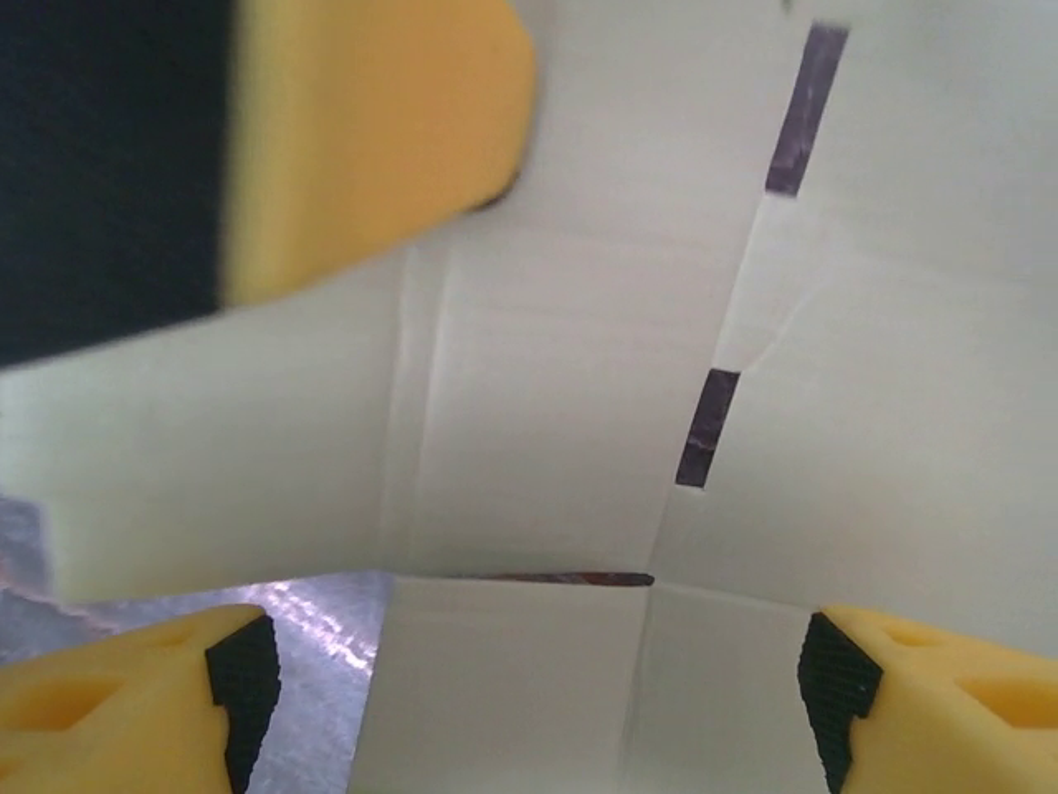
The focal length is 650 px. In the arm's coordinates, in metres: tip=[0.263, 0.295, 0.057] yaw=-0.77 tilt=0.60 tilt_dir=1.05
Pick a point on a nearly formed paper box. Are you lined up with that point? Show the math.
Nearly formed paper box: at (868, 480)
Where the gripper would land if it went straight down: (561, 600)
Gap right in the picture ≈ 0.054 m
Gap up in the picture ≈ 0.022 m
Picture right, in the arm's axes = (cos(yaw), sin(yaw)) = (cos(-0.77), sin(-0.77)) = (0.718, -0.696)
Picture up, in the arm's axes = (-sin(yaw), cos(yaw)) = (0.696, 0.718)
Move = gap right · picture right + gap up · picture up = 0.054 · (0.718, -0.696) + 0.022 · (0.696, 0.718) = (0.054, -0.022) m
New position = tip + move = (0.263, 0.295) + (0.054, -0.022) = (0.317, 0.273) m
Distance to move = √(0.054² + (-0.022)²) = 0.058 m
Lined up (within 0.02 m)? 0.058 ≥ 0.02, so no
